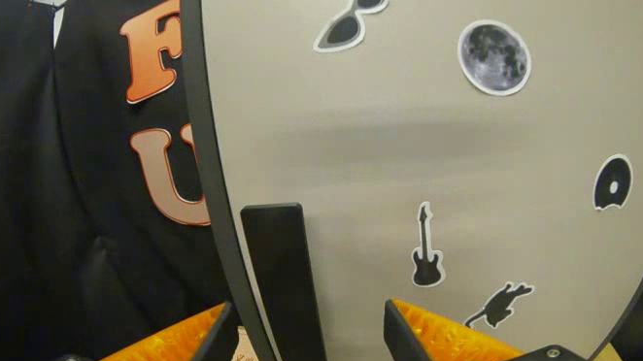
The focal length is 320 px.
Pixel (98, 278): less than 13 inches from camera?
No.

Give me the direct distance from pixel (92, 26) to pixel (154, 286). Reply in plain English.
approx 35 inches

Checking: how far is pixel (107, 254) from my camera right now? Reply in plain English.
It's 27 inches away.

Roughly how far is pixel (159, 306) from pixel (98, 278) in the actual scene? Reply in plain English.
Best guess: 8 inches.

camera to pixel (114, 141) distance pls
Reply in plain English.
27 inches, roughly.

